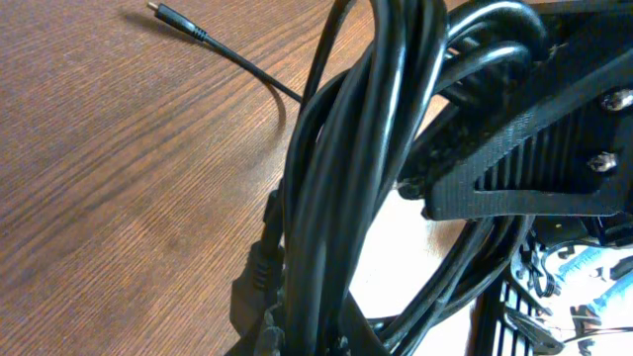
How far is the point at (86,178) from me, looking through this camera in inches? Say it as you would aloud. Eight inches
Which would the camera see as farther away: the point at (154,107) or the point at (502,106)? The point at (154,107)
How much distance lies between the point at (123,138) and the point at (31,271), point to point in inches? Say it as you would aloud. Four inches
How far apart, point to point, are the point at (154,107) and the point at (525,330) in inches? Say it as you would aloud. Sixteen inches
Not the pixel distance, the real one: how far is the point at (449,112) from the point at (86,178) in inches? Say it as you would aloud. Eight inches
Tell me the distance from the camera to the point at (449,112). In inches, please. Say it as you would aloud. Four inches
